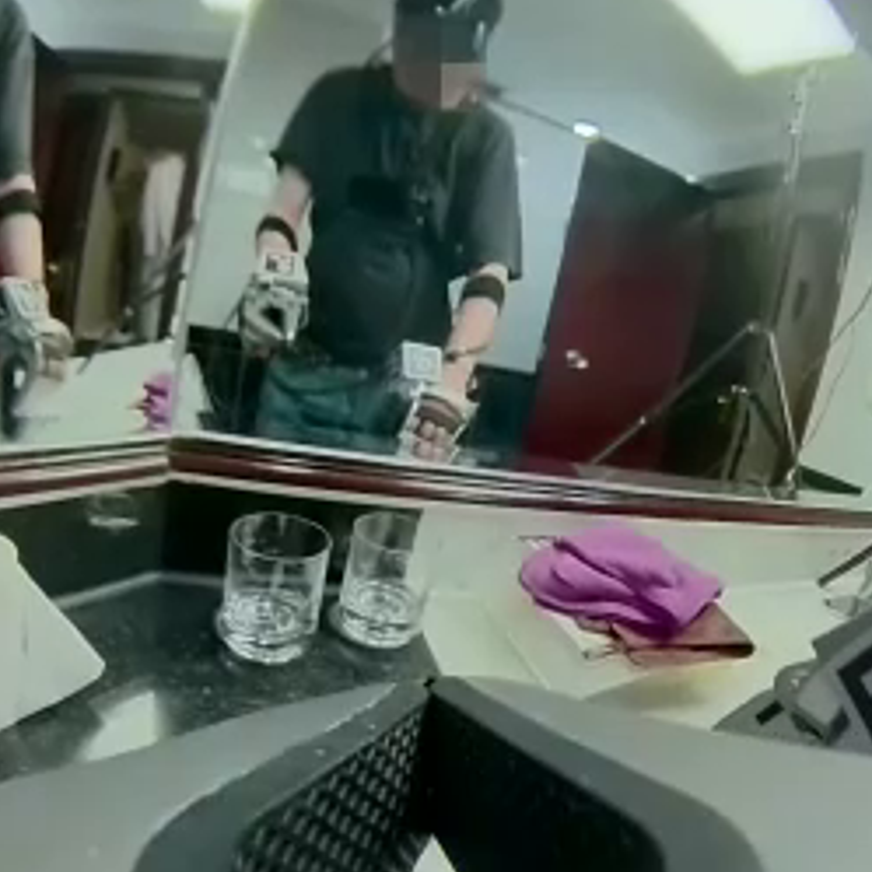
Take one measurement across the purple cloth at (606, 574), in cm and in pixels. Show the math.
True span ≈ 15.1 cm
Edge pixels: (539, 552), (705, 607)
Span in the image = √((705 − 539)² + (607 − 552)²) = 175 px
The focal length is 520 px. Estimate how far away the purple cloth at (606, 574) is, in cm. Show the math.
Depth = focal length × true span / span in the image = 520 × 15.1 / 175 = 44.9 cm
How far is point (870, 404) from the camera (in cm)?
131.0
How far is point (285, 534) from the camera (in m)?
0.412
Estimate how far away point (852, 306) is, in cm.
138.6
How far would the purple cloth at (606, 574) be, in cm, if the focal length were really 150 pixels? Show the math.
Depth = focal length × true span / span in the image = 150 × 15.1 / 175 = 12.9 cm
